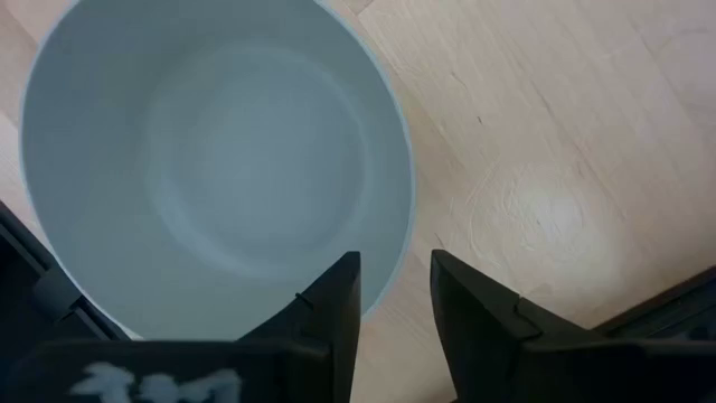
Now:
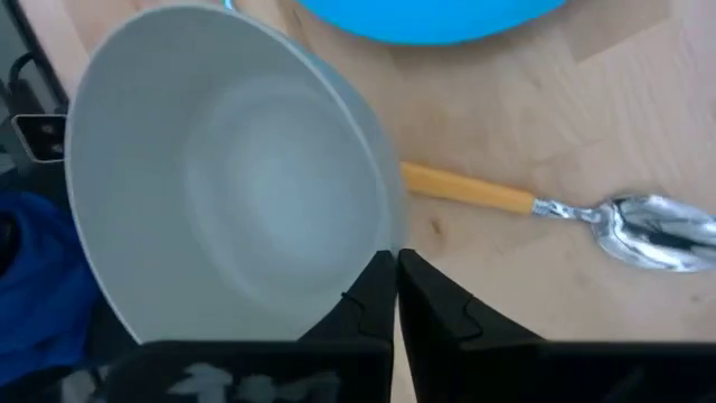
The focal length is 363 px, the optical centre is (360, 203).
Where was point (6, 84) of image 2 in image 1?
out of view
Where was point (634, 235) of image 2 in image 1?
out of view
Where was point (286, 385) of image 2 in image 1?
on the gripper
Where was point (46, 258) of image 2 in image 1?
out of view
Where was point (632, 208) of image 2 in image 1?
out of view
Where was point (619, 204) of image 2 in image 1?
out of view
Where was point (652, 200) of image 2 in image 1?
out of view
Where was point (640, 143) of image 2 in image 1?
out of view
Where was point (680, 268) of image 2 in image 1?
out of view
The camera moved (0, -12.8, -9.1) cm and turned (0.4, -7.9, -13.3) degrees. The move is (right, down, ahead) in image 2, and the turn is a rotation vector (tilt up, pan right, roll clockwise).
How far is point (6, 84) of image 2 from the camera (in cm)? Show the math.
Same point in image 1: out of view, so can't triangulate
Depth ≈ 30.6 cm
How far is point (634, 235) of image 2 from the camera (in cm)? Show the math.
Same point in image 1: out of view, so can't triangulate
Depth ≈ 20.4 cm
